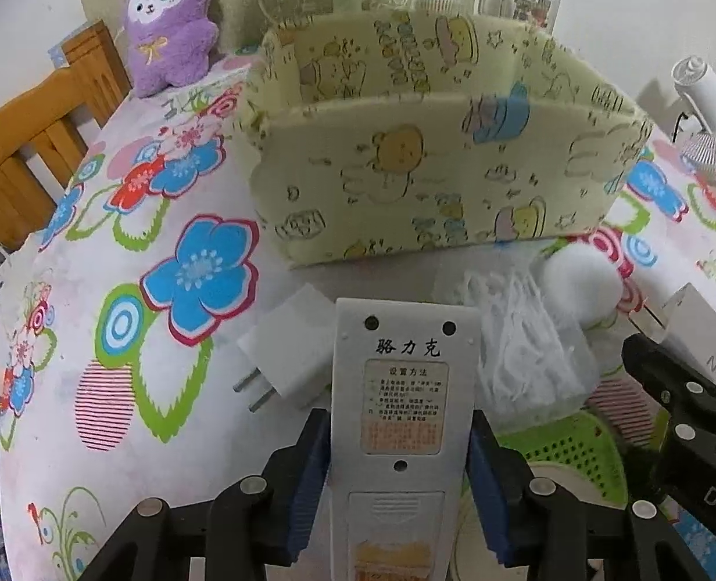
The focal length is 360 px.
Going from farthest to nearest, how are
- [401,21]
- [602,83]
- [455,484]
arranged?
[401,21] > [602,83] > [455,484]

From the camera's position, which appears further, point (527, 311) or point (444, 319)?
point (527, 311)

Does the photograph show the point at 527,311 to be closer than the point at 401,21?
Yes

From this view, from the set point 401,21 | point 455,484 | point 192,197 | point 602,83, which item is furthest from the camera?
point 192,197

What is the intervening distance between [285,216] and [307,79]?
0.15 metres

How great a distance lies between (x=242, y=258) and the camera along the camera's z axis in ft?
0.70

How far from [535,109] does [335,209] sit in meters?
0.10

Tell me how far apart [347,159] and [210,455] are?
152mm

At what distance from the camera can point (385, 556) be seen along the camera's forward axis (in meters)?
0.10

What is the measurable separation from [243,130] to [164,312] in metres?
0.13

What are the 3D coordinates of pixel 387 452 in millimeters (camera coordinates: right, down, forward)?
(8, 48, 98)

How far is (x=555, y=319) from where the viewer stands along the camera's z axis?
0.16m

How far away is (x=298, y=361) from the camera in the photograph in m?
0.15

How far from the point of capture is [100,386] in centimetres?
17.7

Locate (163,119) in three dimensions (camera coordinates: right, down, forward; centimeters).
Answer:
(-22.9, -20.3, 33.8)

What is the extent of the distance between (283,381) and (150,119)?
0.39 metres

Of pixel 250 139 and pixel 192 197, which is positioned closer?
pixel 250 139

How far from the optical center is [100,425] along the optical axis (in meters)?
0.16

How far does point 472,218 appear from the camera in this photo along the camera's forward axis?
177mm

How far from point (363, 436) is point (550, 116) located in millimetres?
142

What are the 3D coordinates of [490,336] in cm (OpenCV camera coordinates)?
(6.0, 2.1, 15.4)

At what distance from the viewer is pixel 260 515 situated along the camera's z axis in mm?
64

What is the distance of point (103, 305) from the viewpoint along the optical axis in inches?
8.19
